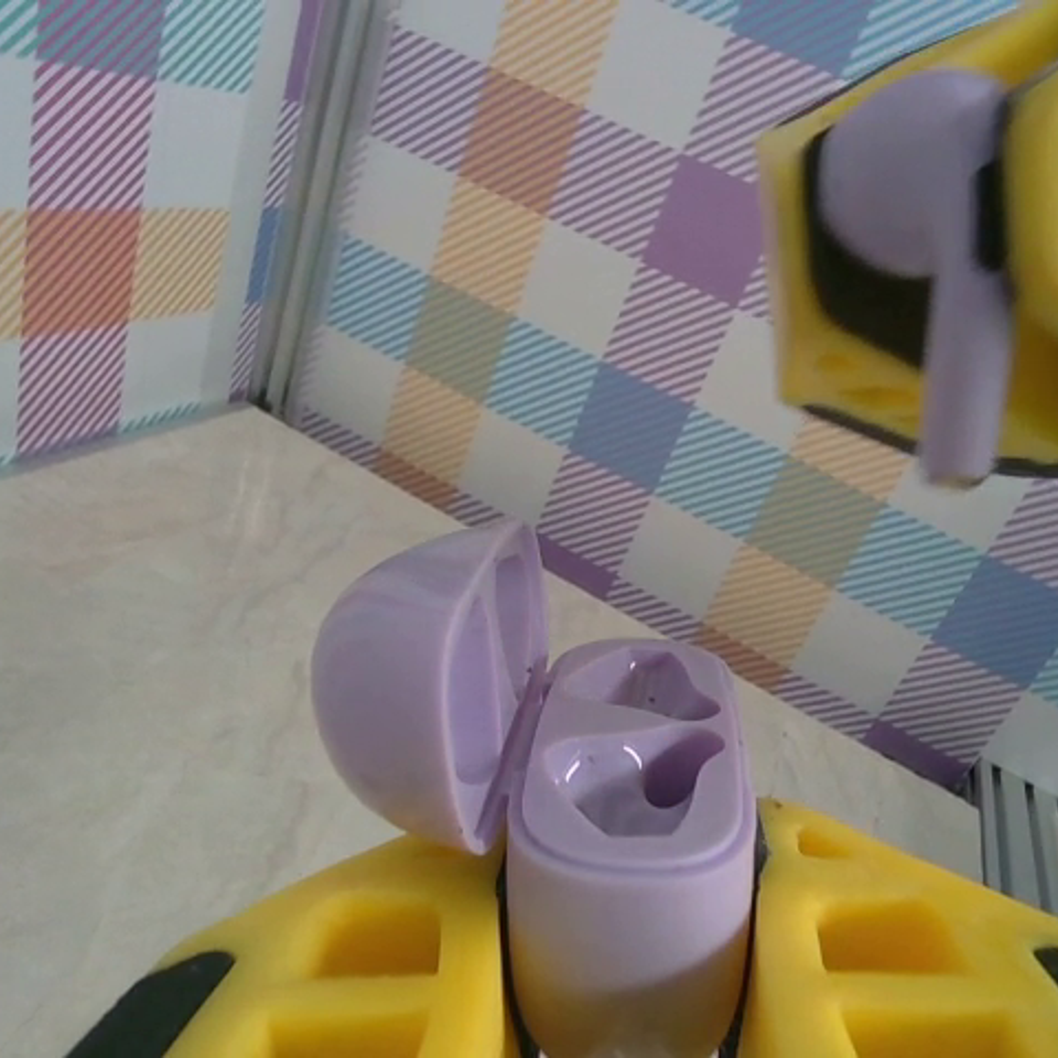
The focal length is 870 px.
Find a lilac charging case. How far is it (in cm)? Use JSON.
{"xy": [605, 754], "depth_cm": 7.4}
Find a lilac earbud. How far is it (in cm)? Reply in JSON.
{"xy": [904, 155], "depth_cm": 6.6}
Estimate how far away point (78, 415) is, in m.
0.653
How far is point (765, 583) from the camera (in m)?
0.756
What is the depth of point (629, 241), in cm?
70.1
